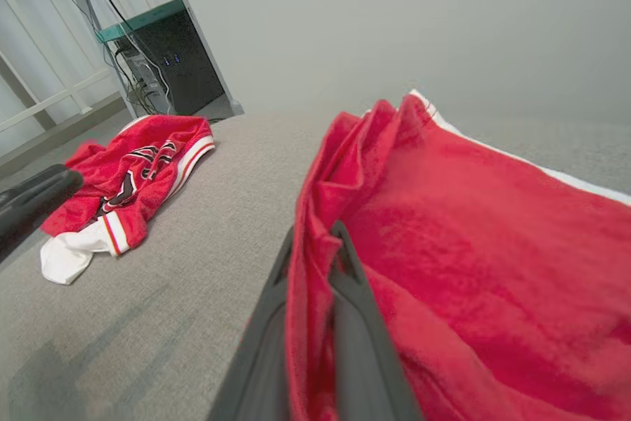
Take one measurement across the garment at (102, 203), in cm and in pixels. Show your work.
True span ≈ 22.5 cm
Edge pixels: (45, 277), (170, 116)
Apparent span = √((170 - 45)² + (277 - 116)²) = 204 px
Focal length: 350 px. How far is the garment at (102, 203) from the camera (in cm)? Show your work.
Depth = focal length × true span / apparent span = 350 × 22.5 / 204 = 38.6 cm
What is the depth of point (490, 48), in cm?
54.3
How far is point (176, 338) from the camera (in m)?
0.22
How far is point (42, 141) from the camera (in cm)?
228.1
